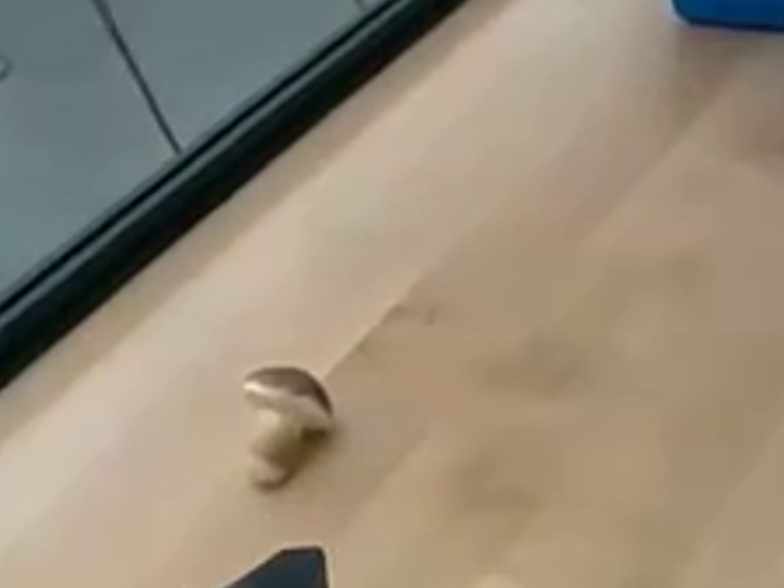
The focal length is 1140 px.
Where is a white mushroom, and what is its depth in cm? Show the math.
Location: (295, 421)
Opposite edges: (285, 370), (294, 471)
Size in the image = √((294 - 285)² + (471 - 370)²) = 101 px
Actual size ≈ 3.2 cm
Distance = focal length × actual size / size in the image = 1140 × 3.2 / 101 = 36.1 cm
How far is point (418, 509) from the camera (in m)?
0.333
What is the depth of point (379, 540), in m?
0.326
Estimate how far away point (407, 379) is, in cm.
37.5
